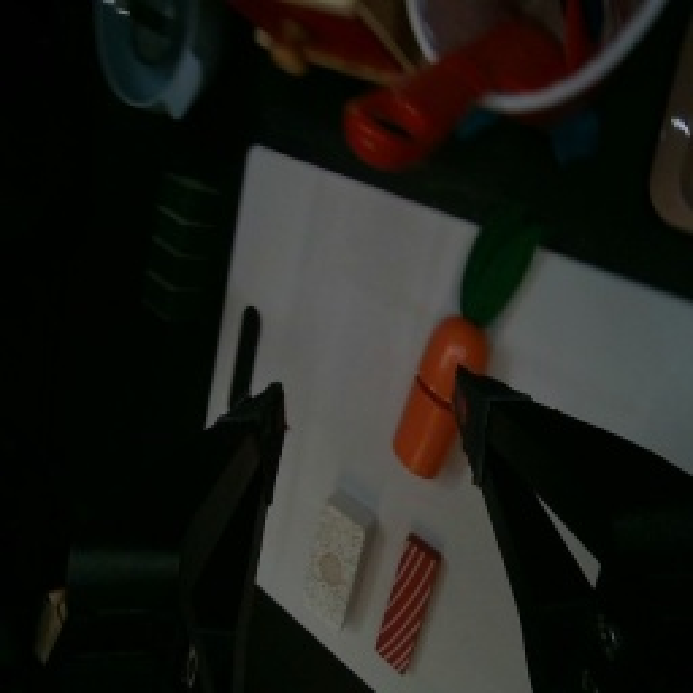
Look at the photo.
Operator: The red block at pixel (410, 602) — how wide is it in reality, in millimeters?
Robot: 26mm or so.
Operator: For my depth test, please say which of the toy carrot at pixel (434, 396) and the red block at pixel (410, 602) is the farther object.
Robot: The red block, I'd say.
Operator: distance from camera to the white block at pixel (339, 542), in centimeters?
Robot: 31.2cm from the camera.
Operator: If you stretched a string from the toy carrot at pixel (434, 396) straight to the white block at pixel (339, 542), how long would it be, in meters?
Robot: Just about 0.116m.
